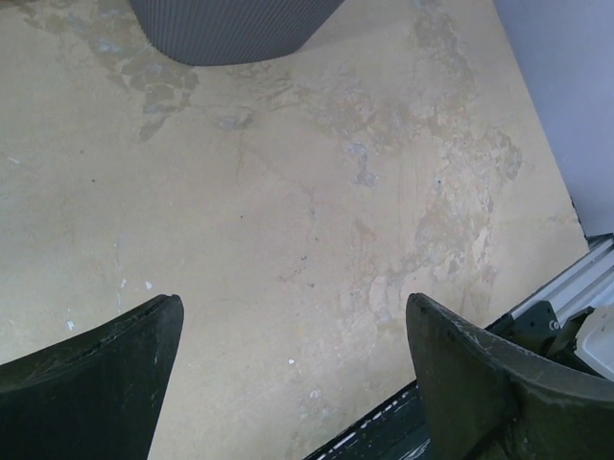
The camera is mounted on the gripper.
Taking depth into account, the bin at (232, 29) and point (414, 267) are 336 mm apart.
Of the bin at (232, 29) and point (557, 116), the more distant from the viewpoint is point (557, 116).
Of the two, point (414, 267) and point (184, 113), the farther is point (414, 267).
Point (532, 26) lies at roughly 627 mm from the camera.
